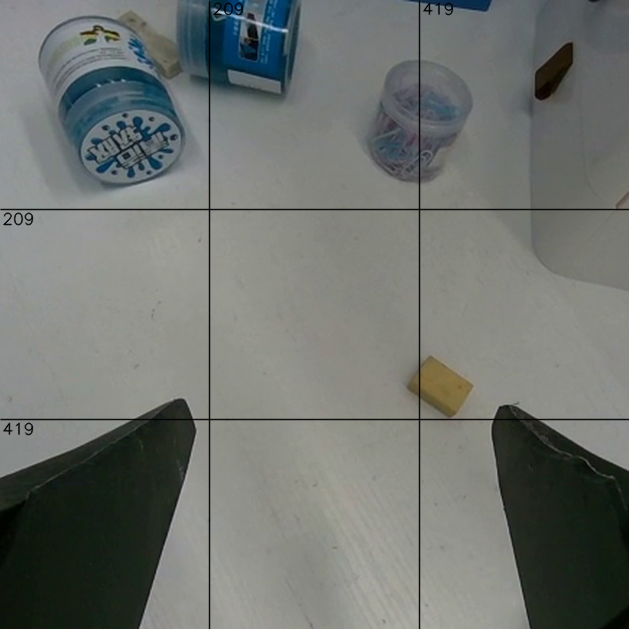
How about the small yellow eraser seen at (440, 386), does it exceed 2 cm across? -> Yep
